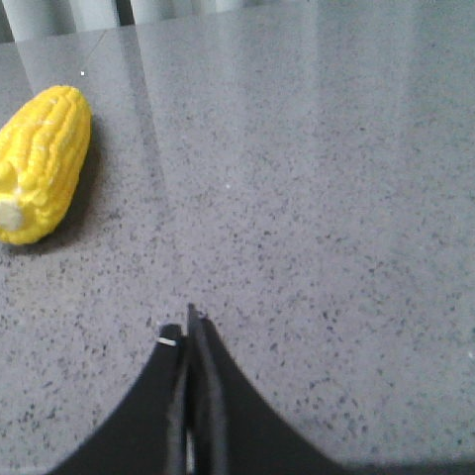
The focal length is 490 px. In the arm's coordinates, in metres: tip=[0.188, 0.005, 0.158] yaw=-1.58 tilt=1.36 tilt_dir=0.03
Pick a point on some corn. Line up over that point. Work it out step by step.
Corn: at (30, 162)
Where the gripper would land: below the image
Offset right in the image ≈ -0.077 m
Offset up in the image ≈ 0.134 m
Image right, in the arm's axes = (cos(yaw), sin(yaw)) = (cos(-1.58), sin(-1.58)) = (-0.009, -1.000)
Image up, in the arm's axes = (-sin(yaw), cos(yaw)) = (1.000, -0.009)
Move = offset right · image right + offset up · image up = -0.077 · (-0.009, -1.000) + 0.134 · (1.000, -0.009) = (0.135, 0.076) m
Target = tip + move = (0.188, 0.005) + (0.135, 0.076) = (0.323, 0.081) m
Distance to move = √(0.135² + 0.076²) = 0.155 m
Lined up before the move (within 0.02 m)? 0.155 ≥ 0.02, so no
